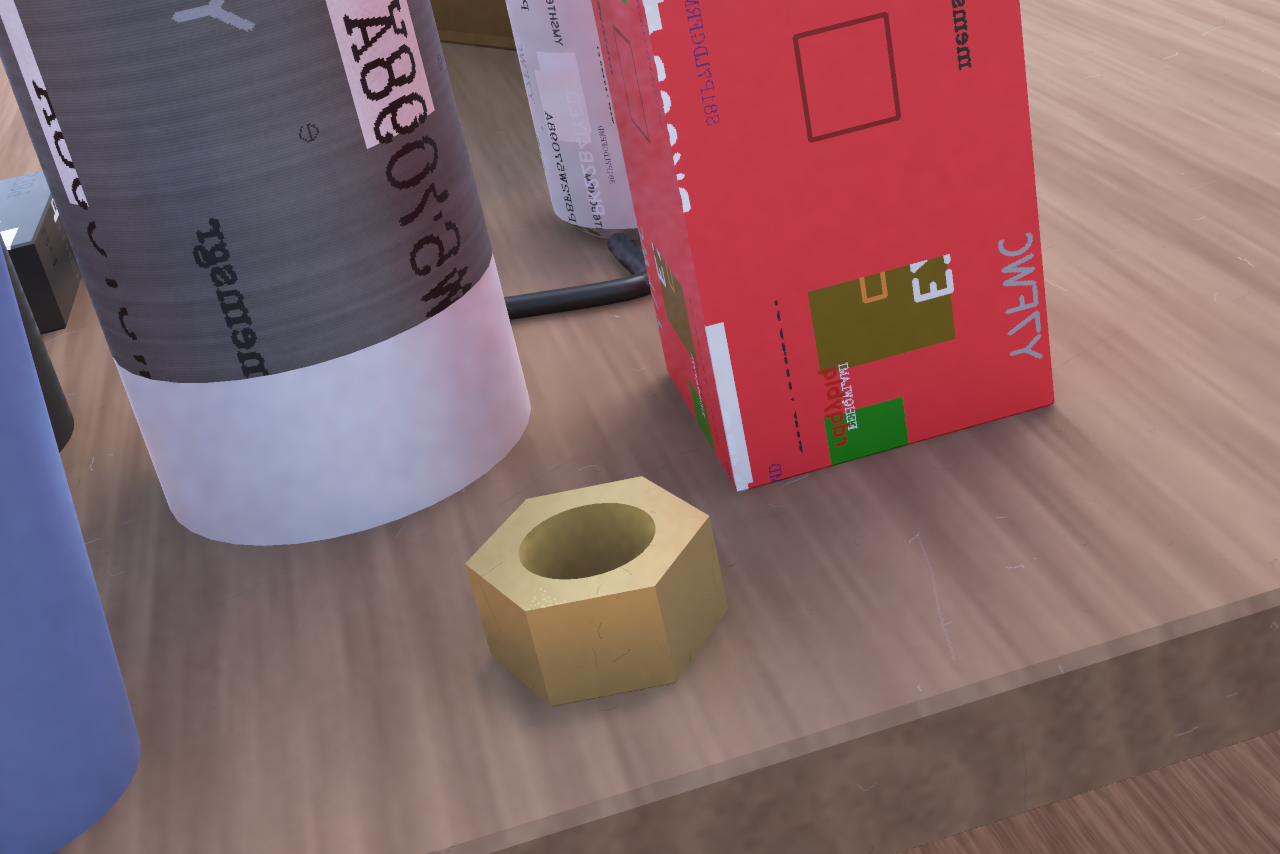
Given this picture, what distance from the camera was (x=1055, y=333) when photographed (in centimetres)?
37.7

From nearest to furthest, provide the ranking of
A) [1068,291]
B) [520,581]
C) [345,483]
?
[520,581]
[345,483]
[1068,291]

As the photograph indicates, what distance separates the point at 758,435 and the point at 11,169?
1.537ft

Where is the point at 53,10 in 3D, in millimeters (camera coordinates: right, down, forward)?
(-109, -77, 309)

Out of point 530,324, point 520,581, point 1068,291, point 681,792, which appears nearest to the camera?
point 681,792

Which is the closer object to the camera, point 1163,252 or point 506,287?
point 1163,252

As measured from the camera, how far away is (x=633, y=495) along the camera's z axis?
0.306 meters

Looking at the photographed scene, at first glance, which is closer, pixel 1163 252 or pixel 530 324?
pixel 1163 252

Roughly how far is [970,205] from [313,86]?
0.129 meters

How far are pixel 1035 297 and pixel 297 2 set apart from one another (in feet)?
0.511

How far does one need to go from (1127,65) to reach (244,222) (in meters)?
0.322

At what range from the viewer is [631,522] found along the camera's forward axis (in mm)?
306

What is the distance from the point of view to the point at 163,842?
27.6 centimetres

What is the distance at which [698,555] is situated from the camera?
0.292m

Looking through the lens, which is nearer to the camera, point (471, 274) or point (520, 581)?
point (520, 581)

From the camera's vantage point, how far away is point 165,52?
308mm

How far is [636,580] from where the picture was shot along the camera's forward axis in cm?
28.1

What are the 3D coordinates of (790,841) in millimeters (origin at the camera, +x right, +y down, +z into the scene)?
(25, 68, 274)

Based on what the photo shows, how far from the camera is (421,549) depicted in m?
0.346

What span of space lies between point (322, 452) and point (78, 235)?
67 mm

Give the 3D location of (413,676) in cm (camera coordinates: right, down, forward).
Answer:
(-4.2, 4.6, 30.5)

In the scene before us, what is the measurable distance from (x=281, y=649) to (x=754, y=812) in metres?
0.104

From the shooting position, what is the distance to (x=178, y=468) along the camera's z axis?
1.185 feet
